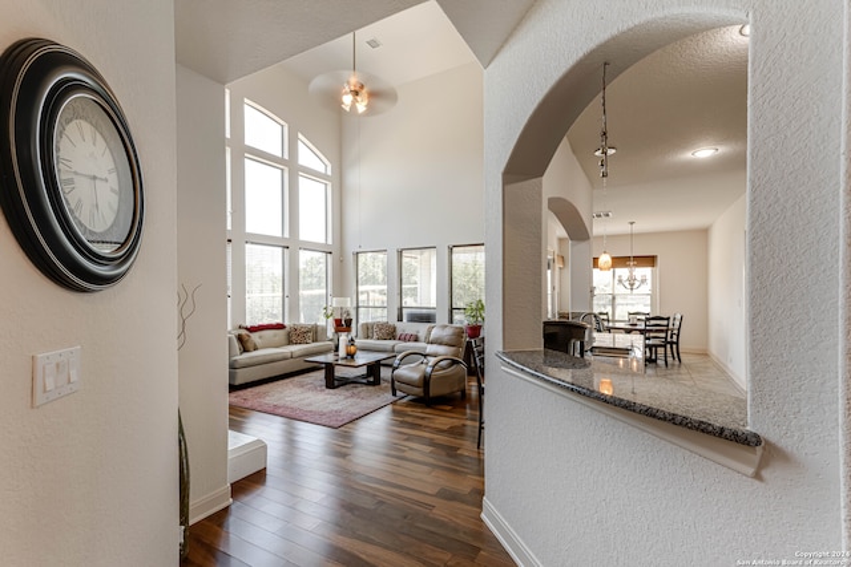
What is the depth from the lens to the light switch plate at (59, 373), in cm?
94.3
